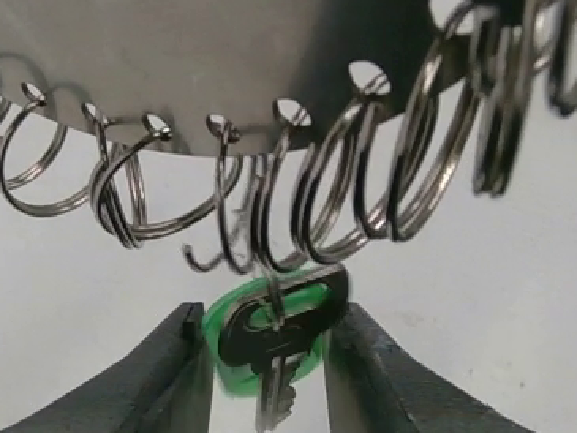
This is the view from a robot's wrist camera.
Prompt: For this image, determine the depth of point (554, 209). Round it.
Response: Roughly 46 cm from the viewpoint.

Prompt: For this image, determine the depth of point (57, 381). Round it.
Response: Roughly 41 cm from the viewpoint.

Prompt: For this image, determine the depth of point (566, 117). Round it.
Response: Roughly 50 cm from the viewpoint.

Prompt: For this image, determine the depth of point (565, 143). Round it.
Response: Roughly 50 cm from the viewpoint.

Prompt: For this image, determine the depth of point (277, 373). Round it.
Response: Roughly 14 cm from the viewpoint.

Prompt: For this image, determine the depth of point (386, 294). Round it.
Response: Roughly 43 cm from the viewpoint.

